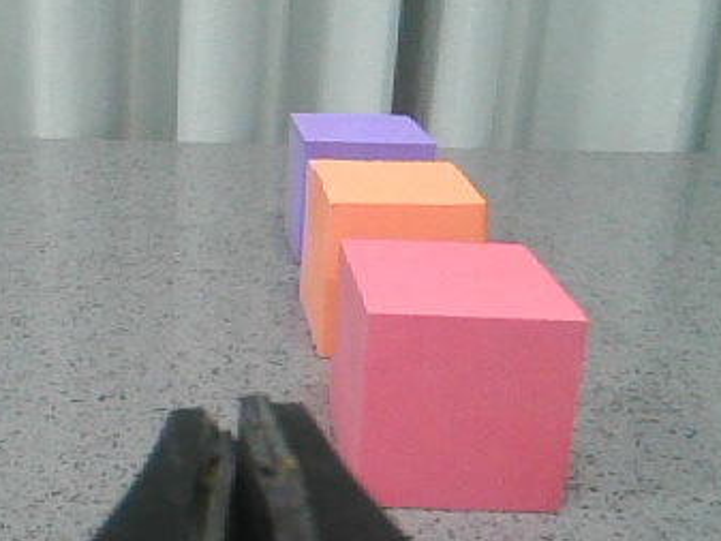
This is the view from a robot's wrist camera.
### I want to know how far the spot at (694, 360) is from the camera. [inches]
16.7 inches

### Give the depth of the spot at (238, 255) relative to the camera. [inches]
19.4 inches

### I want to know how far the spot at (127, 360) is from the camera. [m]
0.379 meters

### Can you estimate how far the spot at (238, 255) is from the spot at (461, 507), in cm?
21.8 centimeters

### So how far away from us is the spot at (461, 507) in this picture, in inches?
12.1 inches

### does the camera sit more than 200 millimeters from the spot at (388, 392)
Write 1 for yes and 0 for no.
1

